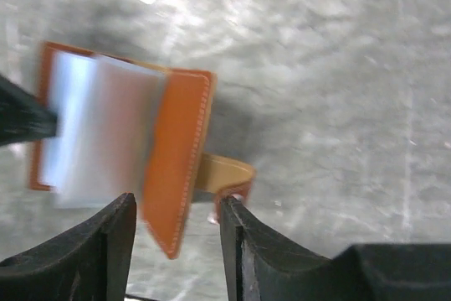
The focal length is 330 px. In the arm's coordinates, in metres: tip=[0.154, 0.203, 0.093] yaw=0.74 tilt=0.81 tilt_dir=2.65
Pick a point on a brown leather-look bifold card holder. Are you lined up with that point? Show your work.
Brown leather-look bifold card holder: at (179, 168)
Spot straight below the gripper: (212, 180)
Offset right in the image ≈ -0.015 m
Offset up in the image ≈ 0.009 m
Image right, in the arm's axes = (cos(yaw), sin(yaw)) = (cos(0.74), sin(0.74)) = (0.738, 0.674)
Image up, in the arm's axes = (-sin(yaw), cos(yaw)) = (-0.674, 0.738)
Move = offset right * image right + offset up * image up = -0.015 * (0.738, 0.674) + 0.009 * (-0.674, 0.738) = (-0.017, -0.003) m
Goal = tip + move = (0.154, 0.203) + (-0.017, -0.003) = (0.137, 0.200) m
Length of the move = sqrt((-0.017)^2 + (-0.003)^2) = 0.017 m
Lined up (within 0.02 m)? 0.017 < 0.02, so yes
